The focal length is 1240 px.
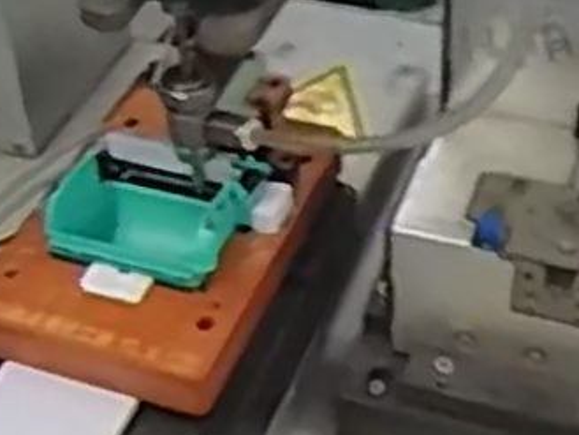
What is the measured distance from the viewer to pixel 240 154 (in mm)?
479

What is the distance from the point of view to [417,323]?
0.485 metres

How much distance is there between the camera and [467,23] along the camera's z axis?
0.478 m

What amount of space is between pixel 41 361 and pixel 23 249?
49mm

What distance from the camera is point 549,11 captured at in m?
0.463

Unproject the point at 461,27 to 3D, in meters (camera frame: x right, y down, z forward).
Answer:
(0.067, -0.074, 0.481)

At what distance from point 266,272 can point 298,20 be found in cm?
29.0

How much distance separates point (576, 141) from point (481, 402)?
0.108 m

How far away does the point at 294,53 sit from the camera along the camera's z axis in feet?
2.268

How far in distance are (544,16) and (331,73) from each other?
0.223 metres

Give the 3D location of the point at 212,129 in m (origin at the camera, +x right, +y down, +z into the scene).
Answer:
(-0.029, -0.033, 0.459)

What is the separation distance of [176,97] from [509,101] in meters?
0.131

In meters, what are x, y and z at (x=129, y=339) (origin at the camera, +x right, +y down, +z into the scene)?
(-0.057, 0.043, 0.447)

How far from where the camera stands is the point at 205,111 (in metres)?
0.456

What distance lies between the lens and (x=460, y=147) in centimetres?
48.6

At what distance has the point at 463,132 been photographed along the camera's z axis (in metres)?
0.485

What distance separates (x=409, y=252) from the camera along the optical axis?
1.554 ft

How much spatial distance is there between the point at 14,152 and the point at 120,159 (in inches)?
7.47
